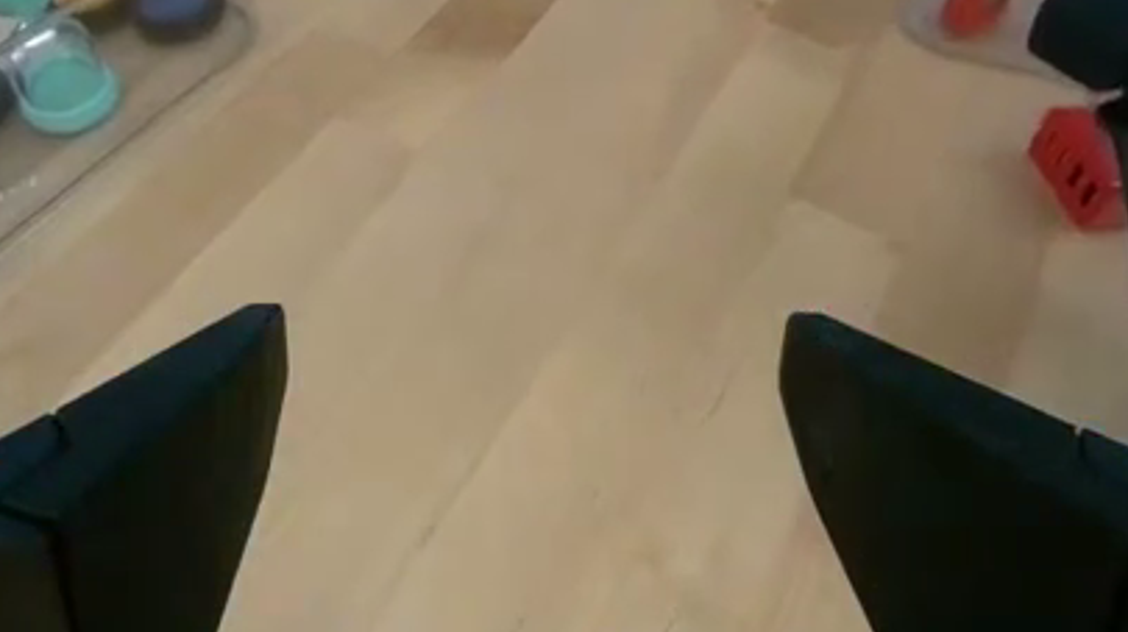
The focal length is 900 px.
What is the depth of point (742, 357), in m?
0.321
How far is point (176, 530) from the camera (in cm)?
7.7
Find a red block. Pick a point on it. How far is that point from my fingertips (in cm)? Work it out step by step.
Where the fingertips would meet: pixel (529, 347), depth: about 11.0 cm
Red block: pixel (1076, 160), depth: about 35.0 cm
Ahead = object depth - fingertip depth = 35.0 - 11.0 = 24.0 cm
Right of the fingertips: about 23.7 cm
Down from the fingertips: about -3.1 cm
Straight-line distance = sqrt(ahead^2 + right^2 + down^2) = sqrt(24.0^2 + 23.7^2 + (-3.1)^2) = 33.9 cm
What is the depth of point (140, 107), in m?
0.417
